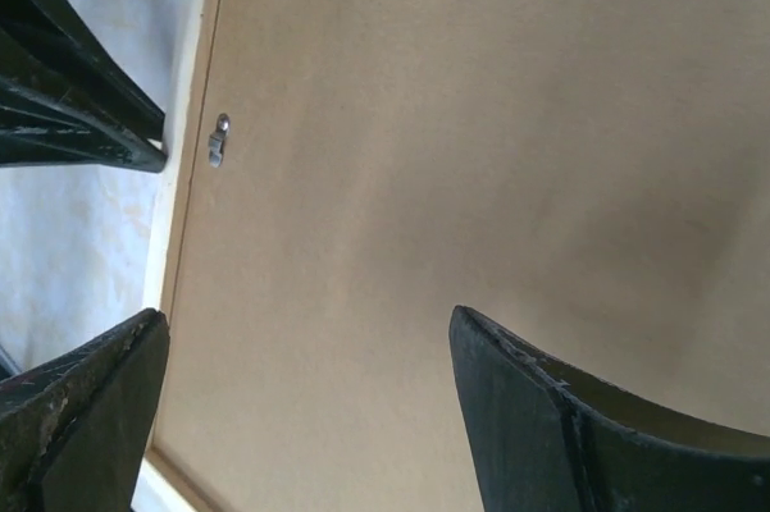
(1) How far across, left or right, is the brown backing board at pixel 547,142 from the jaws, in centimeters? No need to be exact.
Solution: 7 centimeters to the right
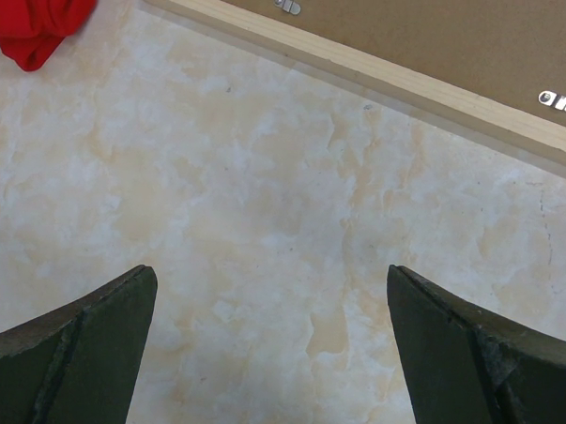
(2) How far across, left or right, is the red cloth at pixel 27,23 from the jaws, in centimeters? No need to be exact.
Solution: 19 centimeters to the left
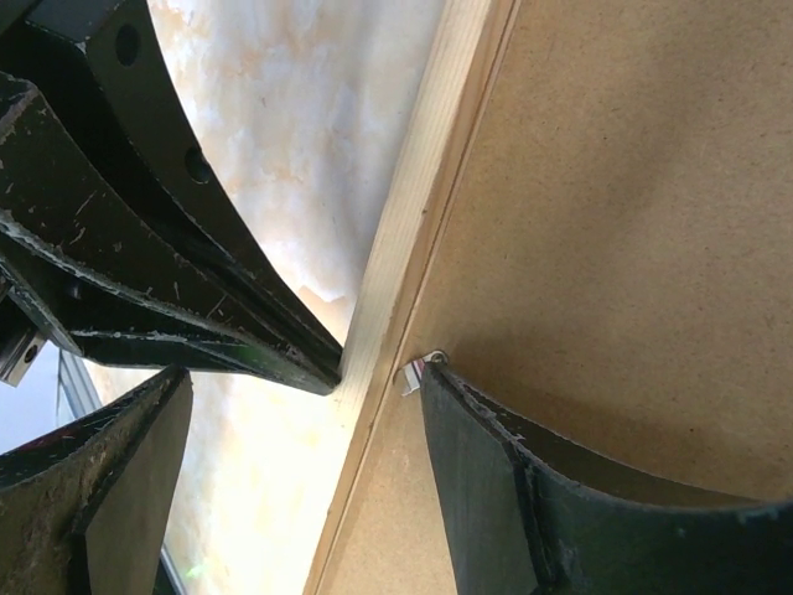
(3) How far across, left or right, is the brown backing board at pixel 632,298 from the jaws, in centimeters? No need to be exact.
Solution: 7 centimeters to the right
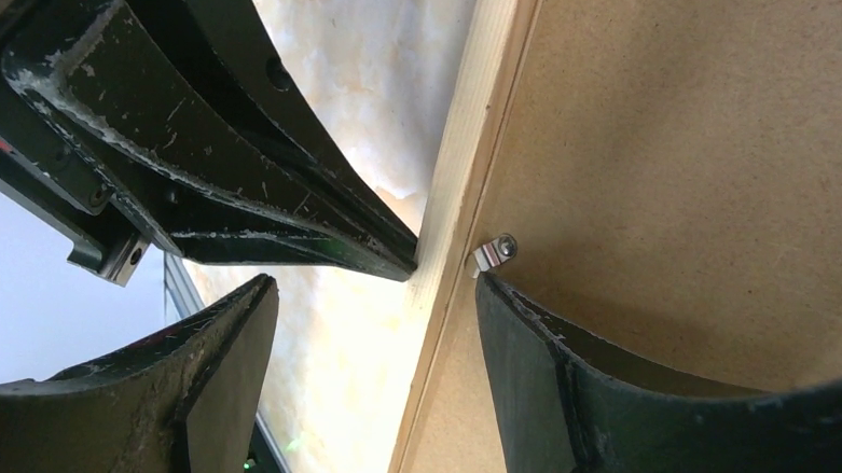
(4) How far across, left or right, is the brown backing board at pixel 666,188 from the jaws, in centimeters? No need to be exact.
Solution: 7 centimeters to the right
